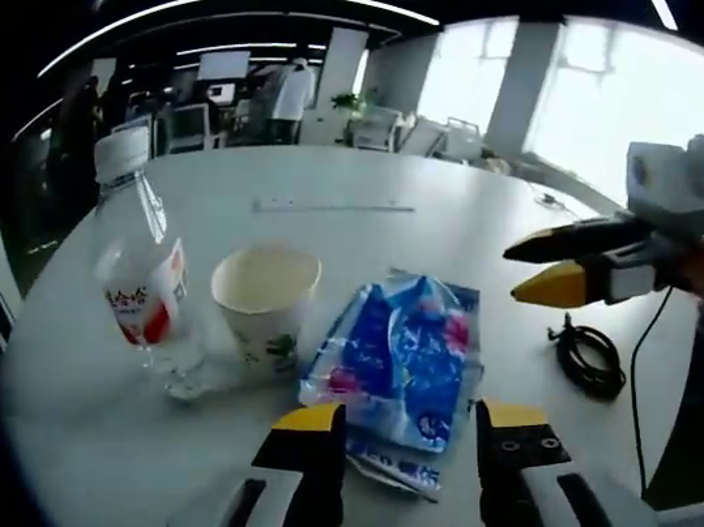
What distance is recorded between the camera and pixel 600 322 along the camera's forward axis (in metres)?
0.288

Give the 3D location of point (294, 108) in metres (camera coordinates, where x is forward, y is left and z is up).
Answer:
(2.360, 0.617, 1.504)

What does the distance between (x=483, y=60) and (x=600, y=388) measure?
3847 mm

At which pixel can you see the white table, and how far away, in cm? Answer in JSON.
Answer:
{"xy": [391, 247], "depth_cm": 38.2}

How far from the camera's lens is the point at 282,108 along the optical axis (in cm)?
230.5

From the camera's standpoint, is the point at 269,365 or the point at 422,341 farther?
the point at 422,341

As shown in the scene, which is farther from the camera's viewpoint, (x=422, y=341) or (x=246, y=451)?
(x=422, y=341)

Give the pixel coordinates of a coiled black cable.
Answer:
[593,358]

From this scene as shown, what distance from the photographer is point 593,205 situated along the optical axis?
60.45 inches

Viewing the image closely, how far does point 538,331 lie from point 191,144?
2.713m

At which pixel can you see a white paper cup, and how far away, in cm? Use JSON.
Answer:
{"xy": [265, 300], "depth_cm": 20.2}

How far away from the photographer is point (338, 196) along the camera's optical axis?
1.734 ft

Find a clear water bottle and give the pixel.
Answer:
(141, 292)

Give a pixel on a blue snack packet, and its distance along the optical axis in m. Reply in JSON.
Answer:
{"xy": [396, 358], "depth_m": 0.166}

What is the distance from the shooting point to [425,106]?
3.717 metres

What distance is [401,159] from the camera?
944 millimetres

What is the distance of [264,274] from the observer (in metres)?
0.195

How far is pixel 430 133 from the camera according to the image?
5.207 ft

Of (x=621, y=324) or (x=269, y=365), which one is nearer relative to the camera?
(x=269, y=365)

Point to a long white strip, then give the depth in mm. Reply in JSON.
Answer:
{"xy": [331, 205], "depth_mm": 482}

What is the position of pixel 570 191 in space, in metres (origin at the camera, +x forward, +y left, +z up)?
(1.734, -1.792, 0.672)

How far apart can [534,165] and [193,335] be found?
109.16 inches

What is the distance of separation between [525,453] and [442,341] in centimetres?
16.6
